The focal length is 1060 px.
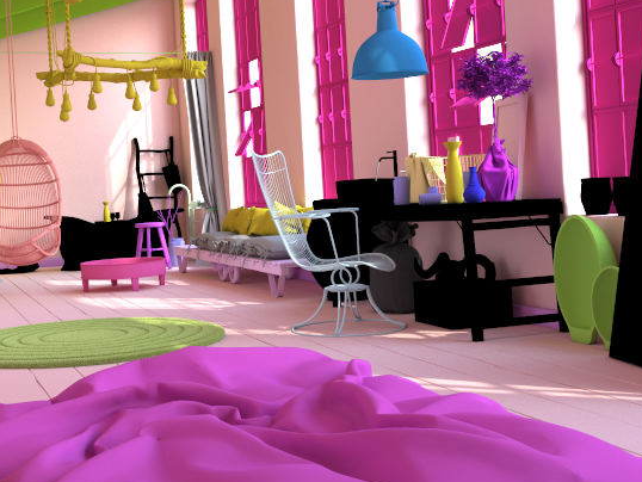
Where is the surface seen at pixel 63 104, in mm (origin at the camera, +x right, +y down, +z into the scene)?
(-2455, -1306, 9898)

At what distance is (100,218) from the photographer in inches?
580

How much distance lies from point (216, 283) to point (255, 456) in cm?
848

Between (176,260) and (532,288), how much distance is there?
7080 mm

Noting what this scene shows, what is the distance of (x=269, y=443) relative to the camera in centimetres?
260

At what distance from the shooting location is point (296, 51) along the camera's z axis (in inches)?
419

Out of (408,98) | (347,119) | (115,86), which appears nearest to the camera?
(408,98)

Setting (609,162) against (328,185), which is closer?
(609,162)

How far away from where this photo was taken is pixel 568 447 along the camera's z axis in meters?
2.44

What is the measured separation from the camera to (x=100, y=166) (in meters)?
14.7

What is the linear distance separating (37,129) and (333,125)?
18.6ft

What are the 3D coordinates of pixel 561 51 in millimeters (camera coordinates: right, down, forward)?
(1461, -1160, 6617)

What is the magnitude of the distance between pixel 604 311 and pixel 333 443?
12.7 ft

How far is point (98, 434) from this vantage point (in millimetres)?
2783

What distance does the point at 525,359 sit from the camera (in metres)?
5.76

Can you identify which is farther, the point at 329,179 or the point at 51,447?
the point at 329,179

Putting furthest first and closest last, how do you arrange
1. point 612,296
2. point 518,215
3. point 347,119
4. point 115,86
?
point 115,86
point 347,119
point 518,215
point 612,296

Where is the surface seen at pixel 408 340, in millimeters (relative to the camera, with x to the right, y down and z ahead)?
(526, 603, 6564)

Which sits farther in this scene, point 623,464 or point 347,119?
point 347,119

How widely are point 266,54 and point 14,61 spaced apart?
4.58 metres

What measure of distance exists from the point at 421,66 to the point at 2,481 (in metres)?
5.32

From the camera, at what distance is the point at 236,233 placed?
11.4 metres

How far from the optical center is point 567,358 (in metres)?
5.74
